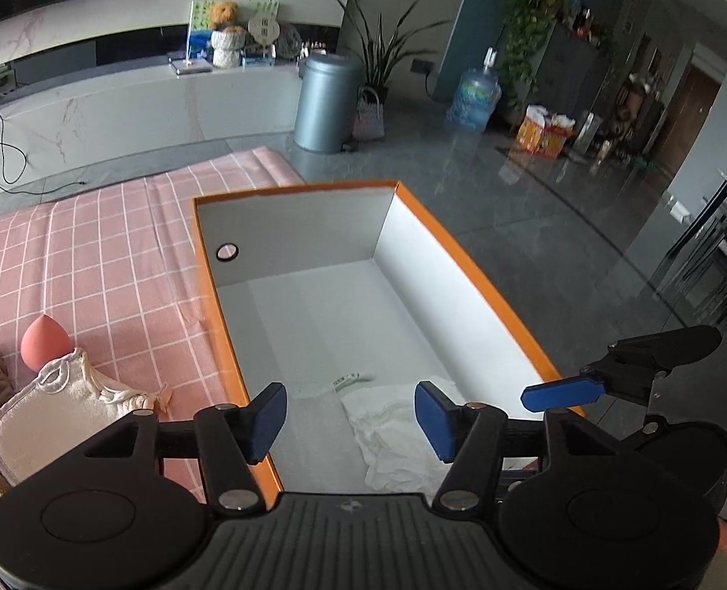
### Give me the range from the camera to the spot at 646,216. In metres, please.
2.17 meters.

### How far is the spot at 525,13 located from the spot at 646,216? In metres, please.
1.66 meters.

### How far away from the viewer does the spot at 623,169 sit? In metres, please.
2.89 meters.

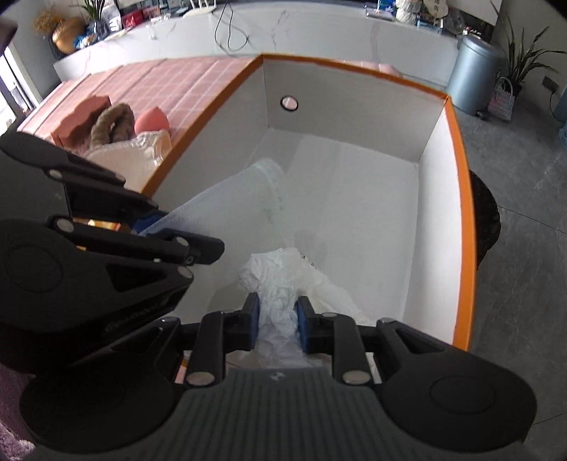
### Give me the range from the camera to the spot at 155,64. In metres, please.
0.53 meters.

### How far is the spot at 484,288 located from the spot at 301,169? In metres, please.
0.72 meters.

### How far away from the viewer does the spot at 311,65 sit? In metres, please.
0.26 meters.

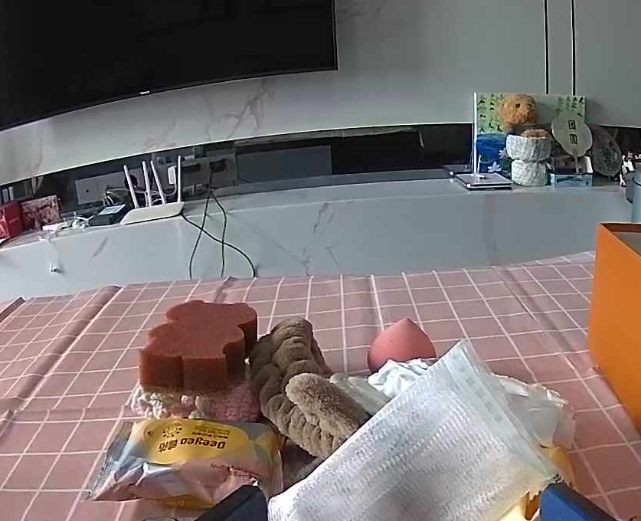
### Give me the range from the camera to the spot at 349,363. In metres, please.
0.49 meters.

### How far is the spot at 349,363 located from the spot at 67,440? In metres, please.
0.25 meters.

### How far away from the viewer does the spot at 416,237 sit? In metres, please.
1.65 meters.

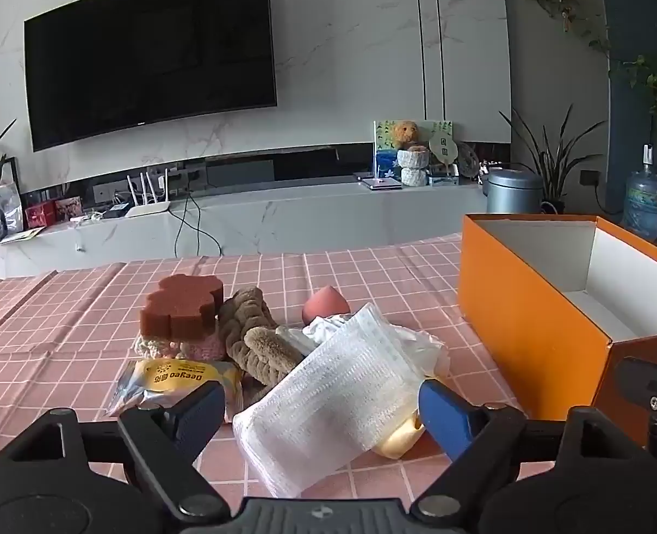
### Give me the range from the camera to the spot at 218,99. In metres, please.
1.57 meters.

### How far is the spot at 594,56 located from the spot at 218,99? In metres, please.
2.01 meters.

### How far away from the viewer does the spot at 509,175 sit? In metres, please.
1.49 meters.

